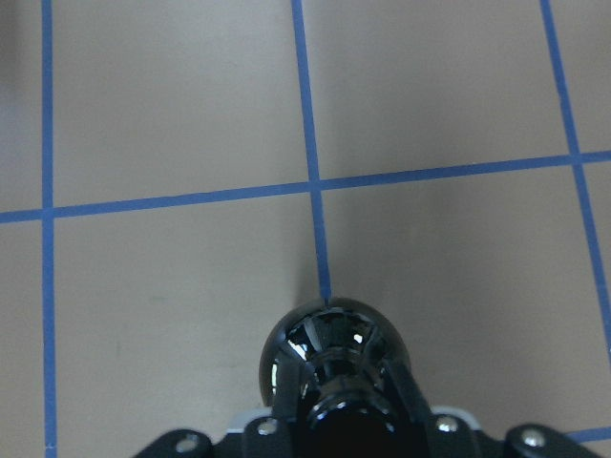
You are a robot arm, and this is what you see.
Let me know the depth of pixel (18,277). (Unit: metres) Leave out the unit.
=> 0.387
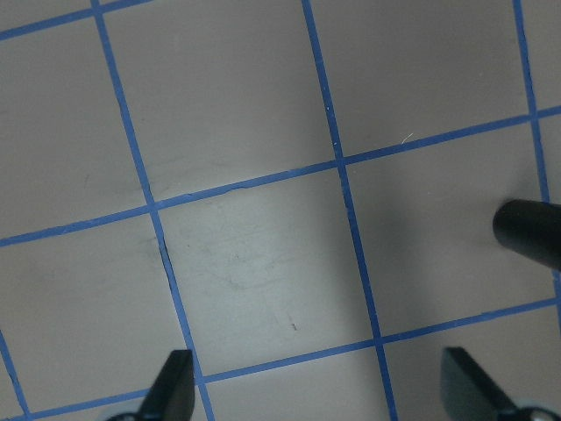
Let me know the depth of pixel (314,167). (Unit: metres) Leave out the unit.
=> 0.501
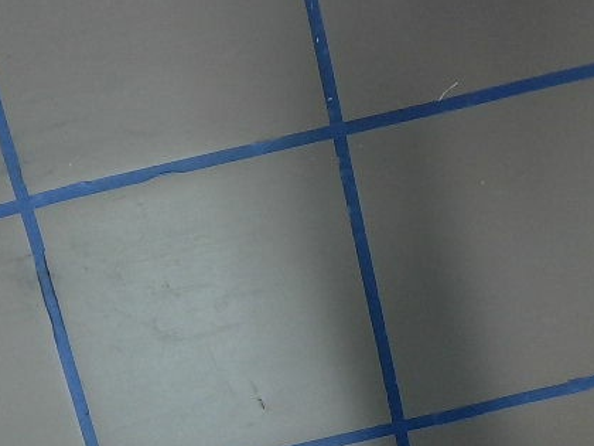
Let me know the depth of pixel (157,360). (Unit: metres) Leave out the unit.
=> 0.505
